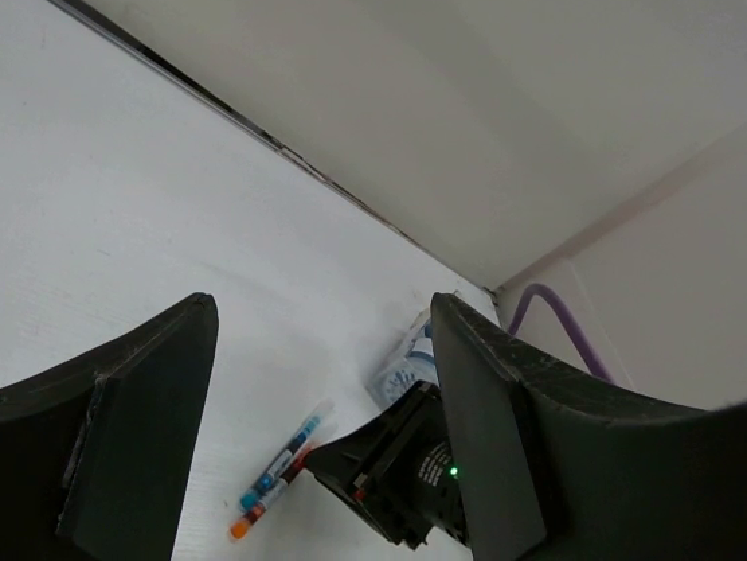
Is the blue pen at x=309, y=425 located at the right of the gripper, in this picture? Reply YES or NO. NO
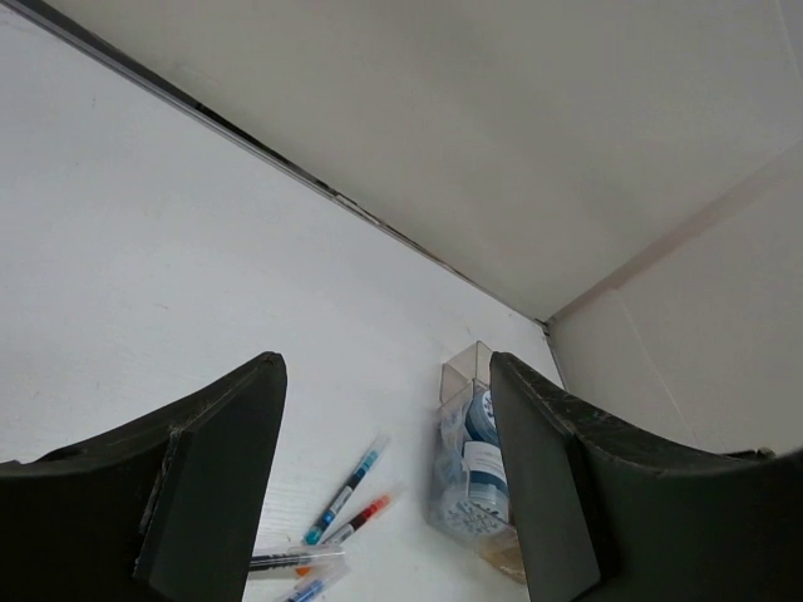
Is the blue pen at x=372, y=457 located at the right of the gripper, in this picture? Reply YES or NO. NO
